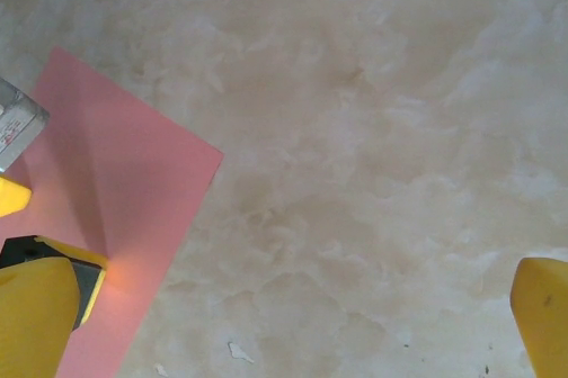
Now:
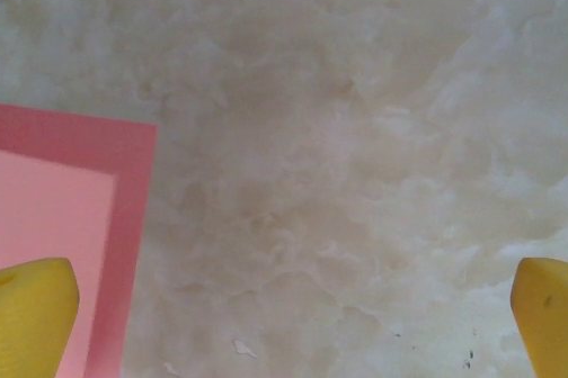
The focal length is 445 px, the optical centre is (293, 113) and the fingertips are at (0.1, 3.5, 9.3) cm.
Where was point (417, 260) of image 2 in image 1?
[428, 265]
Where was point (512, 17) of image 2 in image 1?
[540, 0]
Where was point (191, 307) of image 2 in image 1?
[183, 307]
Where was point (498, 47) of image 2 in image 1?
[524, 34]
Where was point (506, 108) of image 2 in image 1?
[531, 102]
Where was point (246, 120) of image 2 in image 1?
[244, 108]
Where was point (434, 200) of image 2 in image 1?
[449, 201]
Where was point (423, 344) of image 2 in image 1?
[433, 357]
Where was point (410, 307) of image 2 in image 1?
[420, 316]
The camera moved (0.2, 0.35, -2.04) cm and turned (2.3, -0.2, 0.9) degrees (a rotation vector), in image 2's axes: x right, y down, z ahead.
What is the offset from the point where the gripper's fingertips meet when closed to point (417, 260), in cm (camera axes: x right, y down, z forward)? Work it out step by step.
In image 1: (428, 265)
Lens distortion: small
With the camera's turn undone = (428, 265) rotated by (-2.3, 0.2, -0.9) degrees = (434, 283)
Disparity in y = 283 - 260 = 23 px
Pixels from centre = 283 - 113 = 170 px
Depth = (focal length * move down - pixels from centre * move ahead) / disparity = (445 * 0.35 - 170 * (-2.04)) / 23 = (155.75 - (-346.8)) / 23 = 502.55 / 23 = 21.9 cm
Right of the camera = (x - centre x) * depth / focal length = (417 - 293) * 21.9 / 445 = 6.1 cm
Down from the camera = (y - centre y) * depth / focal length = (260 - 113) * 21.9 / 445 = 7.2 cm
From the fingertips = (right, down, depth) - fingertips = (6.1, 7.2, 21.9) - (0.1, 3.5, 9.3) = (6.0, 3.7, 12.6) cm
Between the fingers? no
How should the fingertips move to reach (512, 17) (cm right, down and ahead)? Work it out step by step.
In image 1: (540, 0)
Lens distortion: small
With the camera's turn undone = (540, 0) rotated by (-2.3, 0.2, -0.9) degrees = (538, 15)
Disparity in x = 538 - 512 = 26 px
Pixels from centre = 538 - 293 = 245 px
Depth = (focal length * move right - pixels from centre * move ahead) / disparity = (445 * 0.2 - 245 * (-2.04)) / 26 = (89 - (-499.8)) / 26 = 588.8 / 26 = 22.6 cm
Right of the camera ~ 11.3 cm
Down from the camera ~ -5.0 cm
From the fingertips = (right, down, depth) - fingertips = (11.3, -5.0, 22.6) - (0.1, 3.5, 9.3) = (11.2, -8.5, 13.3) cm
Between the fingers? no
